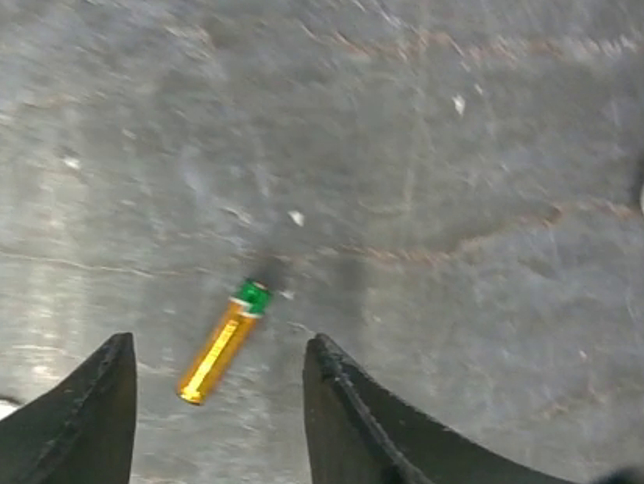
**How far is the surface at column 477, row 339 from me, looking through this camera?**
21.4 cm

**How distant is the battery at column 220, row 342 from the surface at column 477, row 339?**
7.9 cm

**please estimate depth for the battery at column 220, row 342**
20.3 cm

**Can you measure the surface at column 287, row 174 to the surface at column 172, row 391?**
7.8 cm

